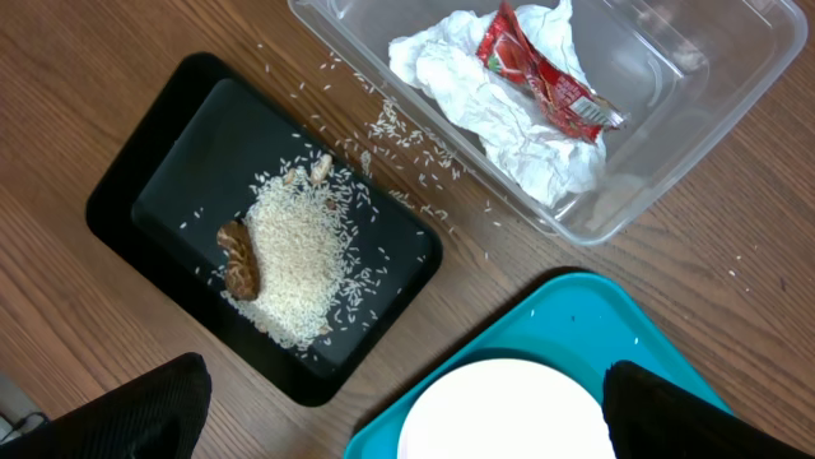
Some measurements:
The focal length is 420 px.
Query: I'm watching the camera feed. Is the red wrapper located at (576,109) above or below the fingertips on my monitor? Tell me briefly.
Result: In the photo, the red wrapper located at (576,109) is above the fingertips.
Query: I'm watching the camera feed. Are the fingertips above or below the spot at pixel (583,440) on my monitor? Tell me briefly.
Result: In the picture, the fingertips are above the spot at pixel (583,440).
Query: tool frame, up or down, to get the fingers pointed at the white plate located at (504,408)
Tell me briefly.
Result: Shift down.
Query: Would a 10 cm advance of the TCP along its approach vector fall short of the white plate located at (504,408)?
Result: yep
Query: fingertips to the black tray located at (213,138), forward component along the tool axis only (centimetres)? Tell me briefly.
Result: Approx. 30.3 cm.
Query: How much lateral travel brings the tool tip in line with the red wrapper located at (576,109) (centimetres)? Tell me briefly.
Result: It's 12.1 cm right.
